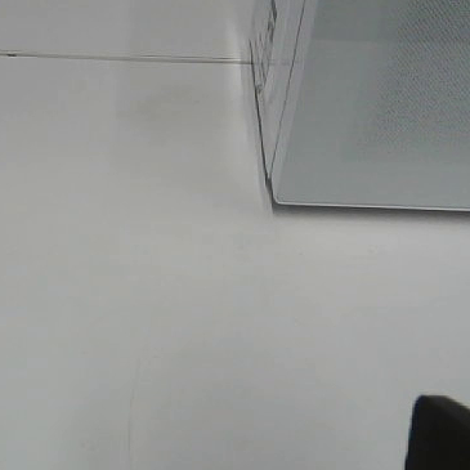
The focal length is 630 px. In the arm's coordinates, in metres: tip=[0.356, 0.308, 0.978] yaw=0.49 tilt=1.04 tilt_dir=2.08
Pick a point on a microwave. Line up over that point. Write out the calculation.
Microwave: at (421, 103)
Going straight down, the gripper lands: below the picture
Error right in the picture ≈ 0.192 m
Error up in the picture ≈ 0.327 m
Picture right, in the arm's axes = (cos(yaw), sin(yaw)) = (cos(0.49), sin(0.49)) = (0.882, 0.471)
Picture up, in the arm's axes = (-sin(yaw), cos(yaw)) = (-0.471, 0.882)
Move = error right × picture right + error up × picture up = 0.192 × (0.882, 0.471) + 0.327 × (-0.471, 0.882) = (0.015, 0.379) m
Goal = tip + move = (0.356, 0.308) + (0.015, 0.379) = (0.371, 0.687) m
Length of the move = √(0.015² + 0.379²) = 0.379 m
Lined up before moving (within 0.02 m)? 0.379 ≥ 0.02, so no
